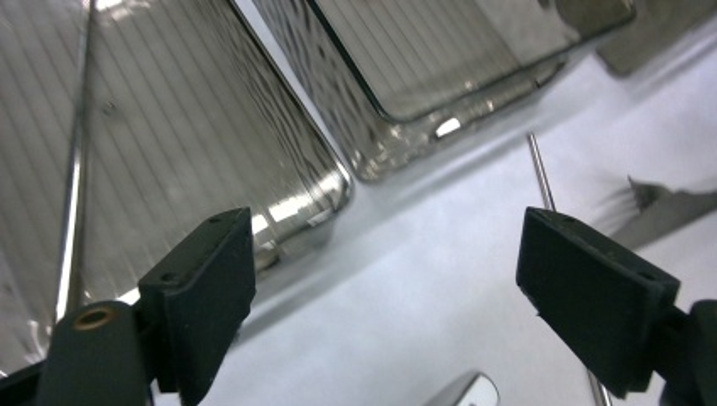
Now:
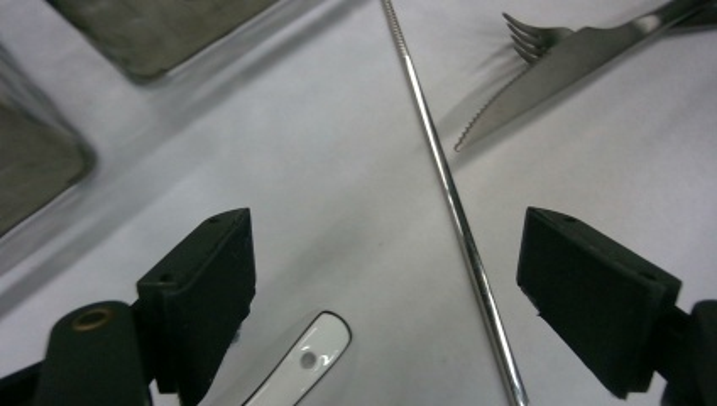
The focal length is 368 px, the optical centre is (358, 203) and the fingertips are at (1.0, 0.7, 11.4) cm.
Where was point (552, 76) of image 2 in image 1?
[657, 223]
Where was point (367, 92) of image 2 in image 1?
[517, 211]
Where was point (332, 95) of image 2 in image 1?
[493, 210]
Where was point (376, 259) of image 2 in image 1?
[518, 339]
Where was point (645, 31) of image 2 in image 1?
out of view
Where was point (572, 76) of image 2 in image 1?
[672, 225]
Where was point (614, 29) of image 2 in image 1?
[701, 196]
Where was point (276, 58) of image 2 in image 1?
[456, 177]
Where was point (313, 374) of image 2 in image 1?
out of view
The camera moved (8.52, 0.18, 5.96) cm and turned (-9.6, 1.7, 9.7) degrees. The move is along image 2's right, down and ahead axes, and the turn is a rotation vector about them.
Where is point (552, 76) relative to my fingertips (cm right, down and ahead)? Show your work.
Match in image 1: (657, 223)
Lens distortion: small
Without the rotation = (657, 223) rotated by (9.6, -1.7, -9.7) degrees = (638, 112)
Parallax in x = 638 - 552 = 86 px
Pixels from centre = 638 - 358 = 280 px
Depth = (focal length * move right - pixels from centre * move ahead) / parallax = (368 * 8.52 - 280 * 5.96) / 86 = (3135.36 - 1668.8) / 86 = 1466.56 / 86 = 17.1 cm
Right of the camera = (x - centre x) * depth / focal length = (552 - 358) * 17.1 / 368 = 9.0 cm
Down from the camera = (y - centre y) * depth / focal length = (76 - 203) * 17.1 / 368 = -5.9 cm
From the fingertips = (right, down, depth) - fingertips = (9.0, -5.9, 17.1) - (1.0, 0.7, 11.4) = (8.0, -6.6, 5.7) cm
Would the fingertips close on that exact spot? no
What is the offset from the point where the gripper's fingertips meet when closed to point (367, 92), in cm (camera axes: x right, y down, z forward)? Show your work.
Match in image 1: (517, 211)
Lens distortion: small
Without the rotation = (517, 211) rotated by (9.6, -1.7, -9.7) degrees = (501, 123)
Parallax in x = 501 - 367 = 134 px
Pixels from centre = 501 - 358 = 143 px
Depth = (focal length * move right - pixels from centre * move ahead) / parallax = (368 * 8.52 - 143 * 5.96) / 134 = (3135.36 - 852.28) / 134 = 2283.08 / 134 = 17.0 cm
Right of the camera = (x - centre x) * depth / focal length = (367 - 358) * 17.0 / 368 = 0.4 cm
Down from the camera = (y - centre y) * depth / focal length = (92 - 203) * 17.0 / 368 = -5.1 cm
From the fingertips = (right, down, depth) - fingertips = (0.4, -5.1, 17.0) - (1.0, 0.7, 11.4) = (-0.6, -5.8, 5.6) cm
Would the fingertips close on that exact spot? no
